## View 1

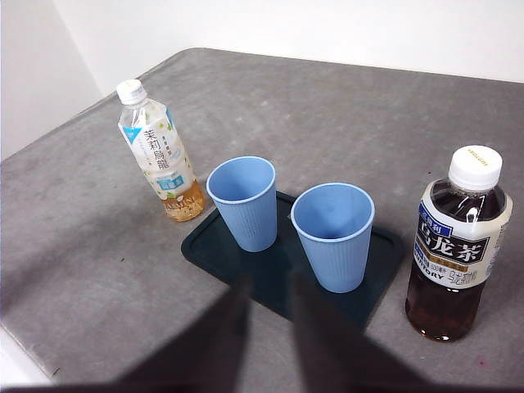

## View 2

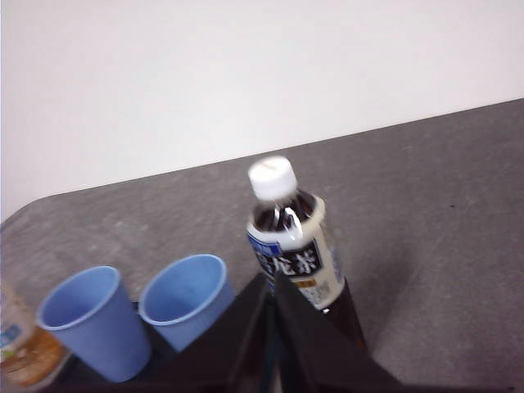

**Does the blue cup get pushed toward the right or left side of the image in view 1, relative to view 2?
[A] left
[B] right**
[B]

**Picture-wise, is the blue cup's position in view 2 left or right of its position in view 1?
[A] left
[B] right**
[A]

